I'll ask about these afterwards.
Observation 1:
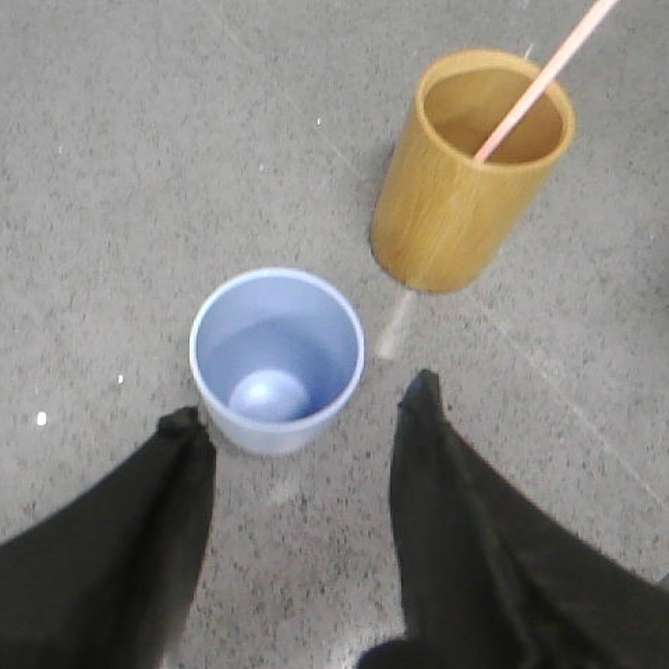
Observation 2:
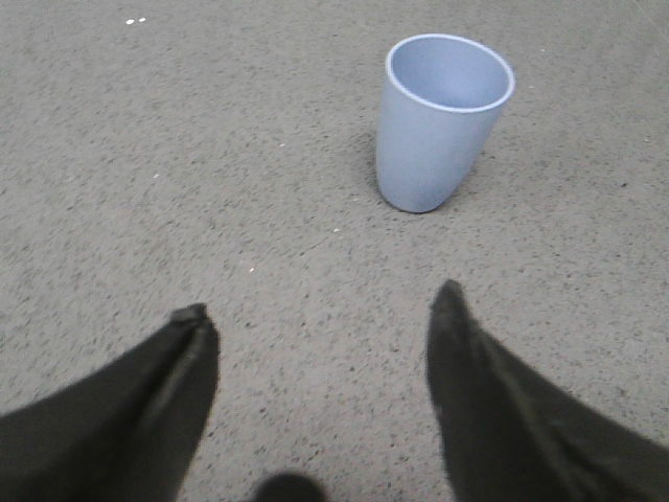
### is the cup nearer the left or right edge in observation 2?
right

